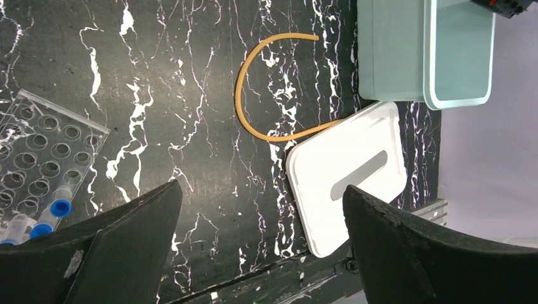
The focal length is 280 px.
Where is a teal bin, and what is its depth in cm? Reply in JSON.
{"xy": [424, 38], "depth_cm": 37.7}
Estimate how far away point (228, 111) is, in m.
0.37
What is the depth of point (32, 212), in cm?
26.0
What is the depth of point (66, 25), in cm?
26.9
